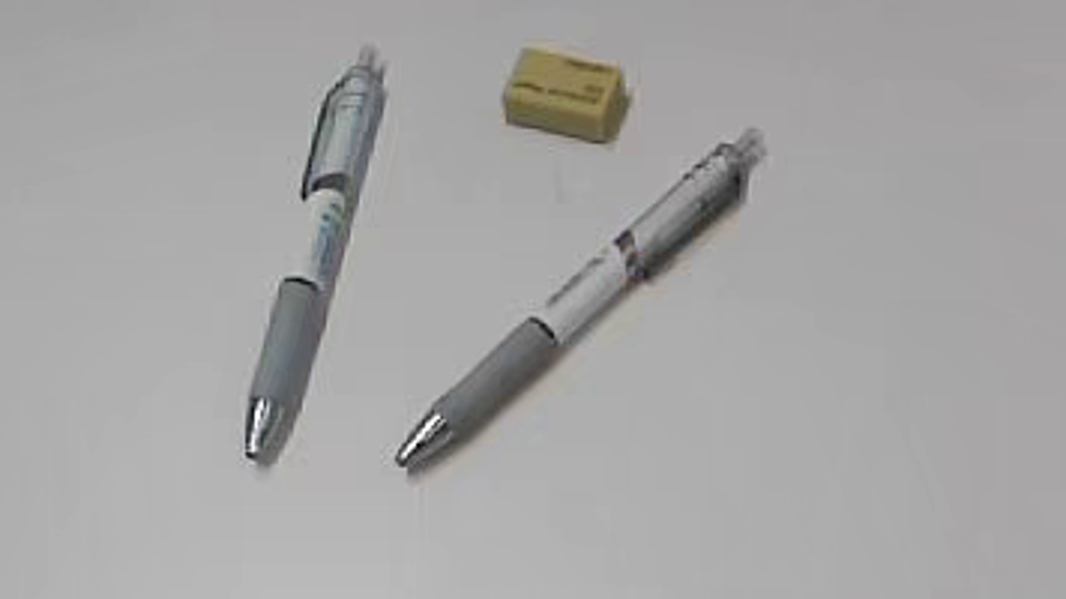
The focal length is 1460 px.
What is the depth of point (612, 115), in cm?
43.5
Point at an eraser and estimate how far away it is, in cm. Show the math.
Location: (573, 97)
Opposite edges: (509, 82), (623, 108)
Size in pixels = √((623 - 509)² + (108 - 82)²) = 117 px
Real size ≈ 3.5 cm
Depth = focal length × real size / size in pixels = 1460 × 3.5 / 117 = 43.7 cm
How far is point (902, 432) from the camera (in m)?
0.380
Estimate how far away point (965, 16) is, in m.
0.454
